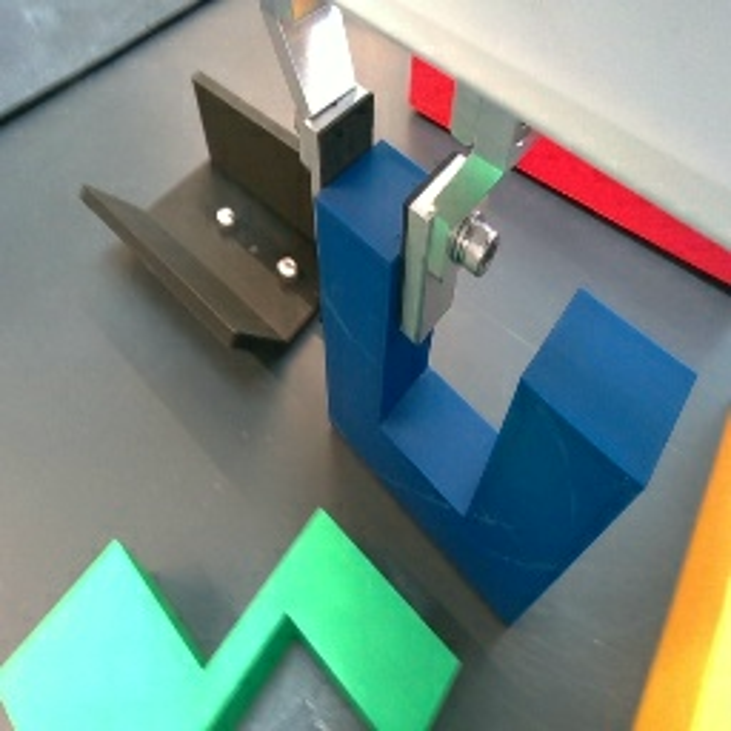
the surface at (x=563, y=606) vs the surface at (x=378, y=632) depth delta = 0.03 metres
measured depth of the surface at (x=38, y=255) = 0.26 metres
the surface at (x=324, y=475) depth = 0.20 metres
